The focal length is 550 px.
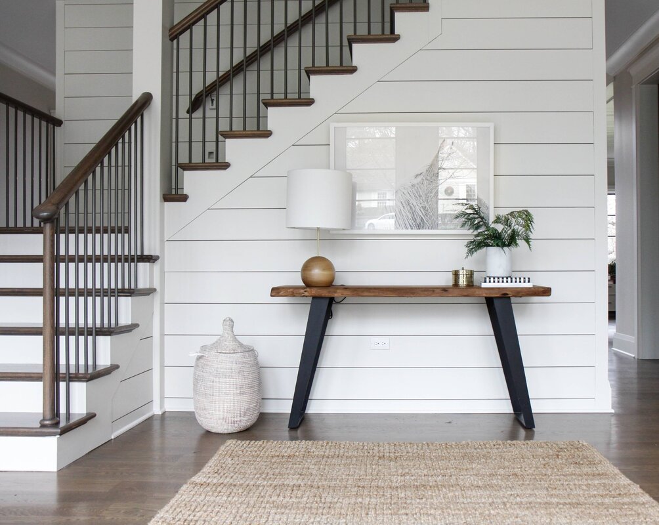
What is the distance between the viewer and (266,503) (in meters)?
2.02

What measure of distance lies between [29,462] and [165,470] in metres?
0.57

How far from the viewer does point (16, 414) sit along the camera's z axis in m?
2.58

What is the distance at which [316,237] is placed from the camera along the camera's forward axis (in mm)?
3385

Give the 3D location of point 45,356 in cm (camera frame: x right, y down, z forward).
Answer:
(-120, 40, 235)

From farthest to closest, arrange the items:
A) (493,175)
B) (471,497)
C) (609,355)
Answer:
(609,355), (493,175), (471,497)

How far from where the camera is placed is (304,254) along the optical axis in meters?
3.44

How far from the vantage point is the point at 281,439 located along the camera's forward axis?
9.34ft

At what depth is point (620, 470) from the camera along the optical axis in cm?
237

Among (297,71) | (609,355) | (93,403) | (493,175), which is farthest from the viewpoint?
(609,355)

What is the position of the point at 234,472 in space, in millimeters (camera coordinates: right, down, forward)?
(-398, 880, 2328)

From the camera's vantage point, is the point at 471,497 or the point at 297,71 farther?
the point at 297,71

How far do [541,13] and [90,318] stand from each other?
3.24 metres

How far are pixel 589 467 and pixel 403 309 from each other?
4.48 ft

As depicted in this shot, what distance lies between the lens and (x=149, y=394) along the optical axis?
10.9 ft

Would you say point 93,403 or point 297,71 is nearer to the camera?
point 93,403

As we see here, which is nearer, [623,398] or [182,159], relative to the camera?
[623,398]

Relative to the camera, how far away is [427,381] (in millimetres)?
3400

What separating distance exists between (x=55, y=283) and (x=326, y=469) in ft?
4.69

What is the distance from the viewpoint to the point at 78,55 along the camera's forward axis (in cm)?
469

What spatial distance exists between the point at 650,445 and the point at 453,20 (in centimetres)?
263

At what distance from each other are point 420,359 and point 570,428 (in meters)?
0.90

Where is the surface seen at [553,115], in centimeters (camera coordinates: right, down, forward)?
(138, -90, 342)
